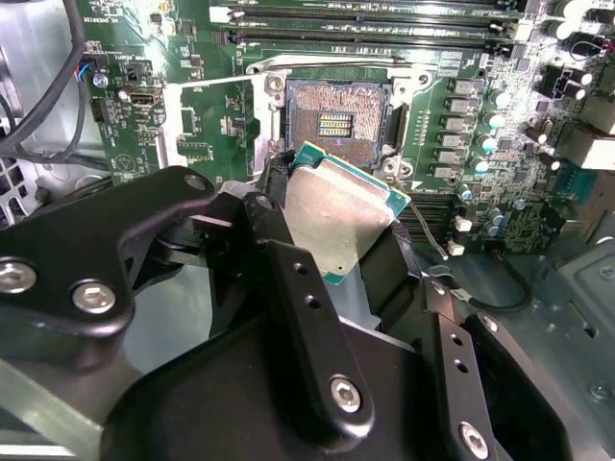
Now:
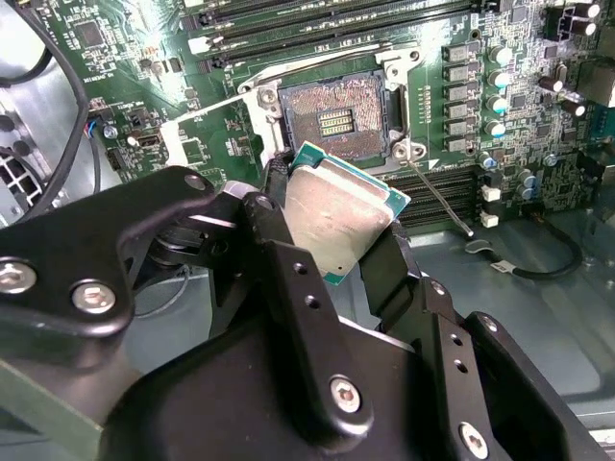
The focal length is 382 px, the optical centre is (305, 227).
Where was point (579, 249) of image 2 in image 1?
[530, 290]
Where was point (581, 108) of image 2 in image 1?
[557, 163]
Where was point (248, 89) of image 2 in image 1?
[256, 72]
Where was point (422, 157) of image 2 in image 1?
[407, 176]
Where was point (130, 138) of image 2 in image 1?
[122, 92]
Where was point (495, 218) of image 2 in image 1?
[461, 248]
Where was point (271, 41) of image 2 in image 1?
[291, 30]
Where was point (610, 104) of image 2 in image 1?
[583, 165]
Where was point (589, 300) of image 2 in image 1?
[531, 338]
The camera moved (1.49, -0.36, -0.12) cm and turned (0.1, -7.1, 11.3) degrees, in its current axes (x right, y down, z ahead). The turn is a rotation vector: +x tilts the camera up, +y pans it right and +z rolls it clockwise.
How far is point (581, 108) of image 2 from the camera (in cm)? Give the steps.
In image 1: (557, 163)
Lens distortion: small
With the camera's turn undone = (557, 163) rotated by (-0.1, 7.1, -11.3) degrees = (611, 100)
Parallax in x = 611 - 581 = 30 px
Pixels from centre = 611 - 305 = 306 px
Depth = (focal length × move right - pixels from centre × move ahead) / parallax = (382 × 1.49 - 306 × (-0.12)) / 30 = (569.18 - (-36.72)) / 30 = 605.9 / 30 = 20.2 cm
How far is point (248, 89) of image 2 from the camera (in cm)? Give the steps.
In image 1: (256, 72)
Lens distortion: small
With the camera's turn undone = (256, 72) rotated by (-0.1, 7.1, -11.3) degrees = (274, 83)
Parallax in x = 274 - 248 = 26 px
Pixels from centre = 274 - 305 = -31 px
Depth = (focal length × move right - pixels from centre × move ahead) / parallax = (382 × 1.49 - (-31) × (-0.12)) / 26 = (569.18 - 3.72) / 26 = 565.46 / 26 = 21.7 cm
